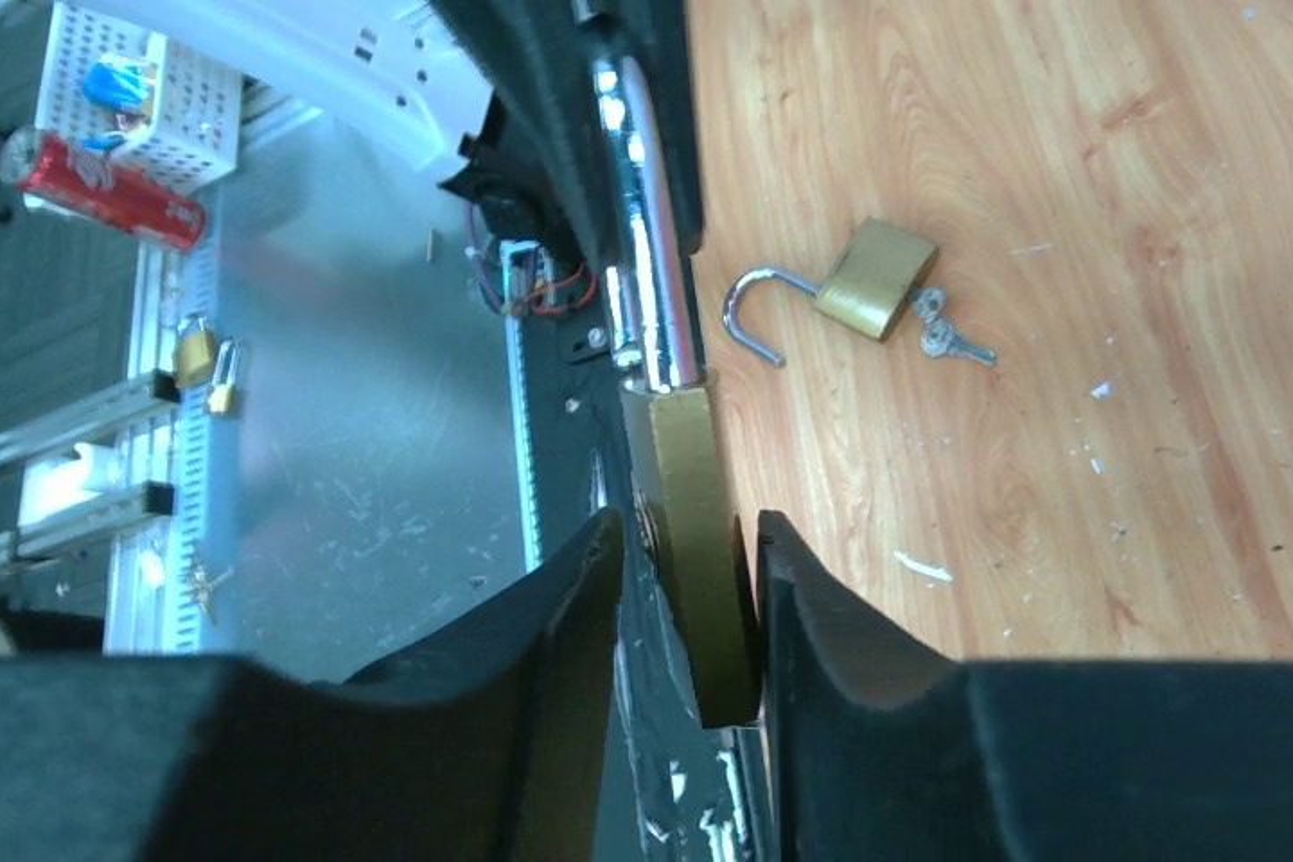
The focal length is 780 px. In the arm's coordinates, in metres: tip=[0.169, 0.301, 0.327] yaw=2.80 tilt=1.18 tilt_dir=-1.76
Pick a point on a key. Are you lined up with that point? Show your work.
Key: pixel (945, 342)
Going straight down, the gripper lands at: (920, 610)
Offset right in the picture ≈ 0.026 m
Offset up in the picture ≈ 0.153 m
Picture right, in the arm's axes = (cos(yaw), sin(yaw)) = (cos(2.80), sin(2.80)) = (-0.942, 0.335)
Picture up, in the arm's axes = (-sin(yaw), cos(yaw)) = (-0.335, -0.942)
Move = offset right × picture right + offset up × picture up = 0.026 × (-0.942, 0.335) + 0.153 × (-0.335, -0.942) = (-0.076, -0.135) m
Goal = tip + move = (0.169, 0.301) + (-0.076, -0.135) = (0.093, 0.166) m
Distance to move = √((-0.076)² + (-0.135)²) = 0.155 m
Lined up (within 0.02 m)? 0.155 ≥ 0.02, so no
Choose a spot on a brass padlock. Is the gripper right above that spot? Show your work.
Brass padlock: pixel (886, 259)
Going straight down, the gripper lands at: (920, 610)
Offset right in the picture ≈ -0.003 m
Offset up in the picture ≈ 0.205 m
Picture right, in the arm's axes = (cos(yaw), sin(yaw)) = (cos(2.80), sin(2.80)) = (-0.942, 0.335)
Picture up, in the arm's axes = (-sin(yaw), cos(yaw)) = (-0.335, -0.942)
Move = offset right × picture right + offset up × picture up = -0.003 × (-0.942, 0.335) + 0.205 × (-0.335, -0.942) = (-0.066, -0.194) m
Goal = tip + move = (0.169, 0.301) + (-0.066, -0.194) = (0.103, 0.107) m
Distance to move = √((-0.066)² + (-0.194)²) = 0.205 m
Lined up (within 0.02 m)? 0.205 ≥ 0.02, so no
